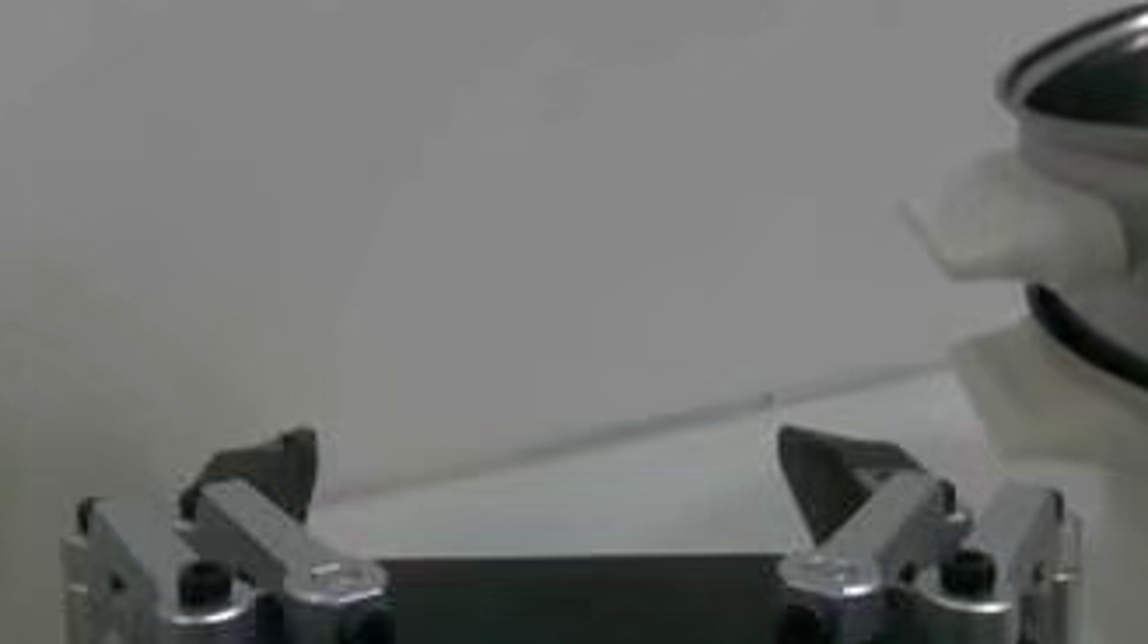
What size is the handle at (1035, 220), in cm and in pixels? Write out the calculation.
True size ≈ 6.5 cm
Edges: (904, 210), (1120, 227)
Size in pixels = √((1120 − 904)² + (227 − 210)²) = 217 px
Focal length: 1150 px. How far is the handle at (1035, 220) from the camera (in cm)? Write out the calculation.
Distance = focal length × true size ÷ size in pixels = 1150 × 6.5 ÷ 217 = 34.4 cm
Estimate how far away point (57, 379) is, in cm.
74.3
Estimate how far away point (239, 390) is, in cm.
73.6
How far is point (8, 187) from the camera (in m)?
0.716
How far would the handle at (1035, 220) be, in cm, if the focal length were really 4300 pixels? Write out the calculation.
Distance = focal length × true size ÷ size in pixels = 4300 × 6.5 ÷ 217 = 128.8 cm
